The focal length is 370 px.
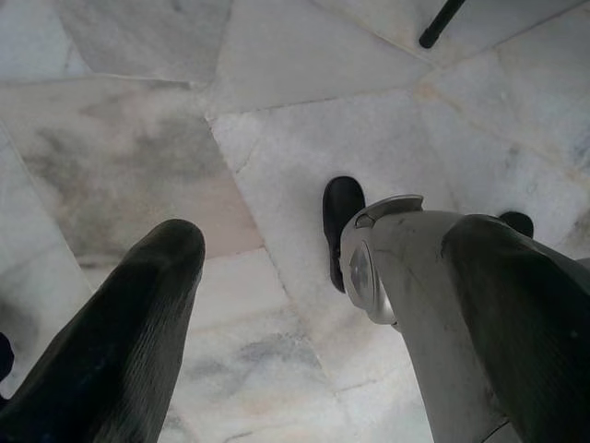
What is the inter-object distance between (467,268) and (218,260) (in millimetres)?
537

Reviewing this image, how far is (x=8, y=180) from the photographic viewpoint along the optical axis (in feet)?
1.891

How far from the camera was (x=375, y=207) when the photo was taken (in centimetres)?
29.6

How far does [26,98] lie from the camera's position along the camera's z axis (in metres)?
0.557

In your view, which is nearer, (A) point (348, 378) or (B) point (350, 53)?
(B) point (350, 53)

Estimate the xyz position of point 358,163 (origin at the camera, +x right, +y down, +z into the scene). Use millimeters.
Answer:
(94, -93, 577)

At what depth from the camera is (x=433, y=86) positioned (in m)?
0.560

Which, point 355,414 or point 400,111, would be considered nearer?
point 400,111

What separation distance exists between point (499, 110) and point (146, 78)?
0.537 metres

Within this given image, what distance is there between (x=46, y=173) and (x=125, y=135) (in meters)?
0.141

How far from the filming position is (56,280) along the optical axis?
601 millimetres

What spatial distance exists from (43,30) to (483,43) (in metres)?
0.652

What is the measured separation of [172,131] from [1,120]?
0.867 feet

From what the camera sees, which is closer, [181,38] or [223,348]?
[181,38]

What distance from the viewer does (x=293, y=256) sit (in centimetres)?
59.7

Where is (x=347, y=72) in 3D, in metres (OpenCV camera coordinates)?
(0.074, -0.227, 0.555)

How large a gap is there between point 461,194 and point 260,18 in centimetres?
40.5

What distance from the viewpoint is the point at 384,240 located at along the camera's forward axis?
26.2 centimetres

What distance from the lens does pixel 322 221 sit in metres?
0.594

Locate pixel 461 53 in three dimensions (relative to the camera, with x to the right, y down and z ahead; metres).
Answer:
(0.245, -0.256, 0.552)

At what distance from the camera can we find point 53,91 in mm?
555
